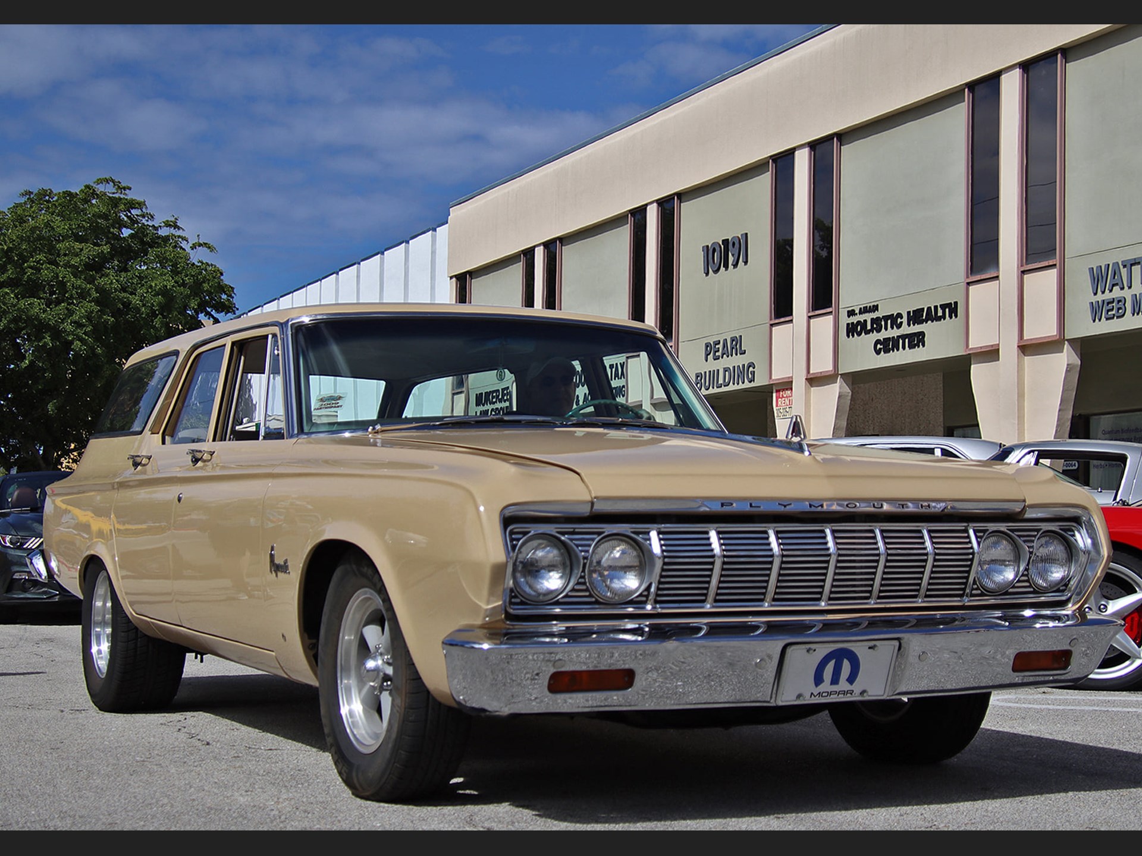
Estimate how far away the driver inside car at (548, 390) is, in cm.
560.5
